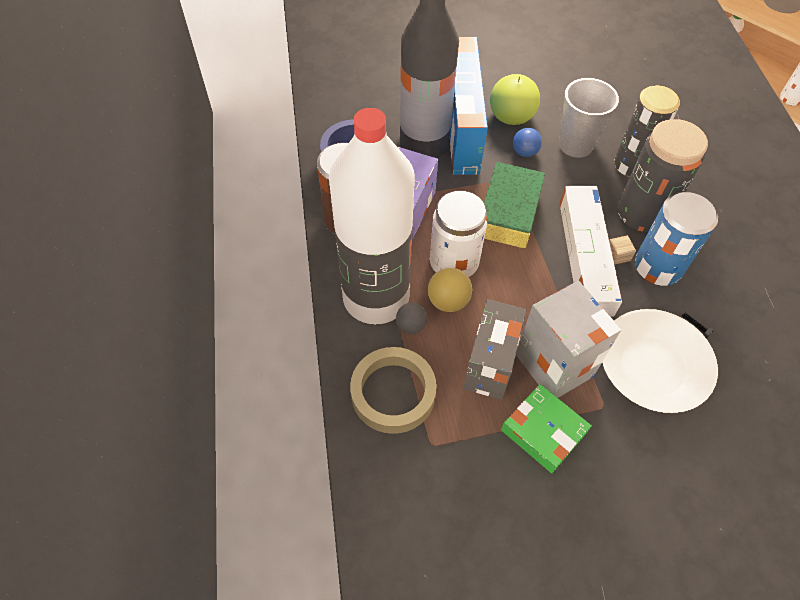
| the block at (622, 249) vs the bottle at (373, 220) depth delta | 220 millimetres. |
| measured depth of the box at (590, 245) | 901 millimetres. |
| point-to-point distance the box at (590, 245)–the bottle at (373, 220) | 349 millimetres. |
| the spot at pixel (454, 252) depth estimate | 852 millimetres. |
